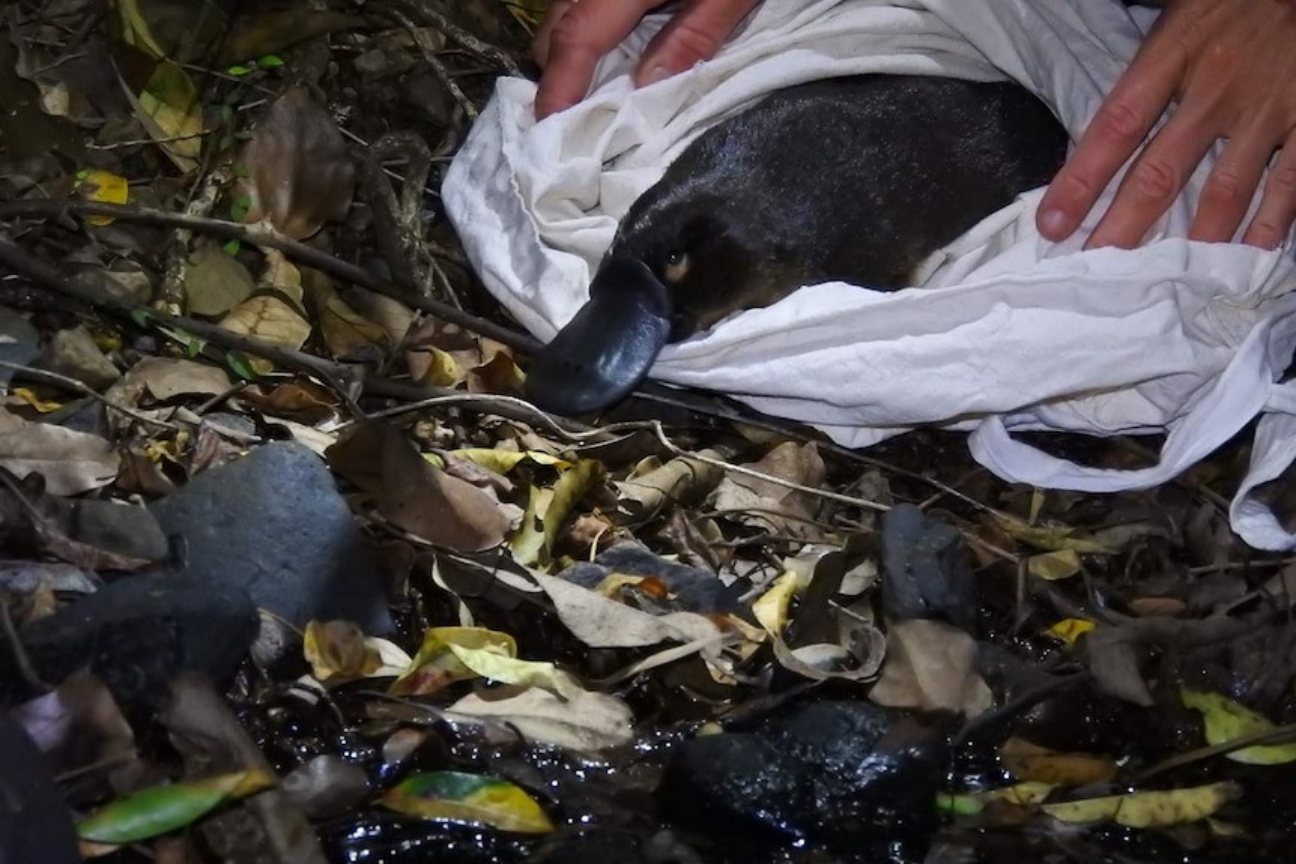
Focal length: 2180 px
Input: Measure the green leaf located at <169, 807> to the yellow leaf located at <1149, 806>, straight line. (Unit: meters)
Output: roughly 0.353 m
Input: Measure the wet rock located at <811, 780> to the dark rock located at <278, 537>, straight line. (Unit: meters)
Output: roughly 0.214 m
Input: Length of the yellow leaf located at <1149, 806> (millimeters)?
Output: It's 74 mm long.
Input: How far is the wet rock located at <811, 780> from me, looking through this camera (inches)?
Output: Roughly 30.4 in from the viewpoint.
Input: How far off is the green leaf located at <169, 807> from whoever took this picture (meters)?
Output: 0.703 m from the camera.
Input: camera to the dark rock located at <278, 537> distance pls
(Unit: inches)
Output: Roughly 31.7 in.
